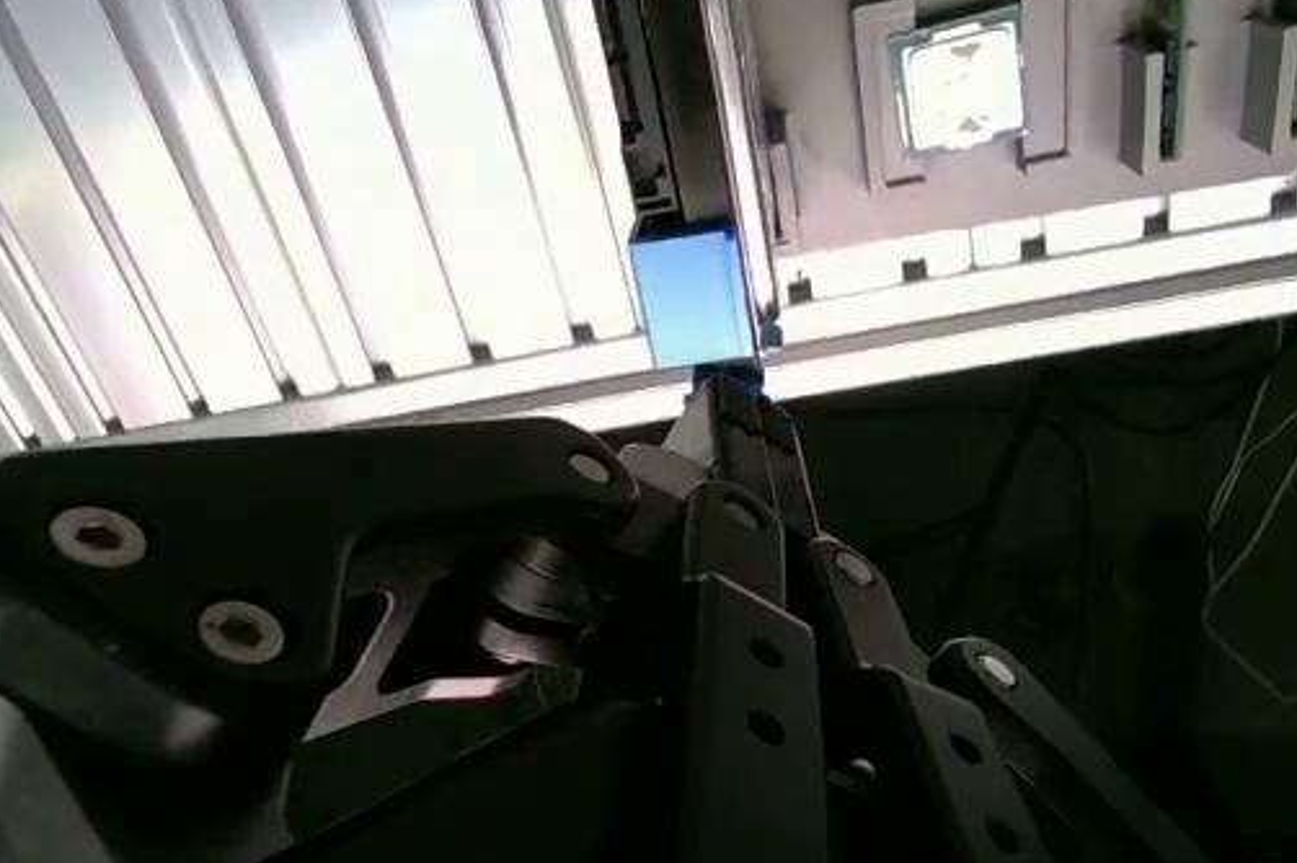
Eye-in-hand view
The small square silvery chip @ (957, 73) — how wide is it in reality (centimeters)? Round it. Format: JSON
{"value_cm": 4}
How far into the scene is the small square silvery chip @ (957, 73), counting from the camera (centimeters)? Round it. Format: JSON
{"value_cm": 30}
